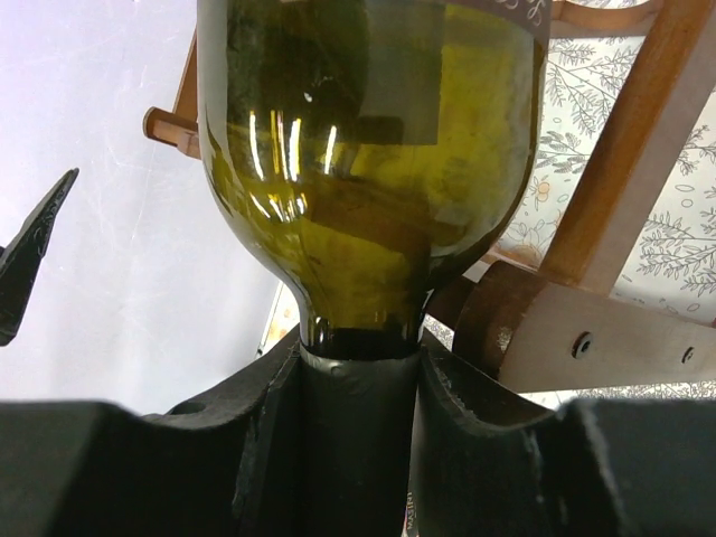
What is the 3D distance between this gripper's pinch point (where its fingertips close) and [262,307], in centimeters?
67.0

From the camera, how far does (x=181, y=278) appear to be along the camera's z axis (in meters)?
0.693

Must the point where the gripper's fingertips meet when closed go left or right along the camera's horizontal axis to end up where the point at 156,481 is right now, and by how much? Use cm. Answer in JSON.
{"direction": "left", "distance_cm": 1.9}

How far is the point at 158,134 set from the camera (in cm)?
40.3

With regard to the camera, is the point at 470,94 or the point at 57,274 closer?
the point at 470,94

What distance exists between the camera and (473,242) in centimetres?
10.0

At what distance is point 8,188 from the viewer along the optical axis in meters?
0.534

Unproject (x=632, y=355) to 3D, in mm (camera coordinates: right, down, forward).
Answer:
(93, 28, 150)

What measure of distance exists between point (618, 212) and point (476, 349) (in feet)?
0.160

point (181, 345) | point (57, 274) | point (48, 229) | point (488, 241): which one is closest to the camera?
point (488, 241)

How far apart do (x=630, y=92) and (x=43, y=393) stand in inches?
30.82

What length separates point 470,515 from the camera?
0.212 feet

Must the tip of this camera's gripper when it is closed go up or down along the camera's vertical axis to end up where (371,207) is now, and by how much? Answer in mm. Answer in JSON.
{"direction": "up", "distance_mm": 33}

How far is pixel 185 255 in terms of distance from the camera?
68.4 cm

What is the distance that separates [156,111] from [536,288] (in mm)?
413

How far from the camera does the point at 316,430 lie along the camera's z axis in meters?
0.108

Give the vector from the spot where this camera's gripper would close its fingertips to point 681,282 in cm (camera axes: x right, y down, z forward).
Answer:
(22.1, -1.3, 14.8)

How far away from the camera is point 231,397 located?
0.081 m

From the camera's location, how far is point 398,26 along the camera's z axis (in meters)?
0.078

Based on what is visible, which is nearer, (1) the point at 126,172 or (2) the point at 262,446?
(2) the point at 262,446

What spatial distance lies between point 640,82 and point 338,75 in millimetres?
75

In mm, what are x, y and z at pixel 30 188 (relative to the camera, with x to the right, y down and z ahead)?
(-418, -107, 546)

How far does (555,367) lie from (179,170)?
0.634 m

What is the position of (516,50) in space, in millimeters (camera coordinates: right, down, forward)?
(31, -45, 88)

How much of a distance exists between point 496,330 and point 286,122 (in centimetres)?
6.3

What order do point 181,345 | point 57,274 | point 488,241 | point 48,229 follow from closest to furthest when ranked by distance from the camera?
point 488,241, point 48,229, point 57,274, point 181,345

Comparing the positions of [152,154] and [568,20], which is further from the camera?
[152,154]
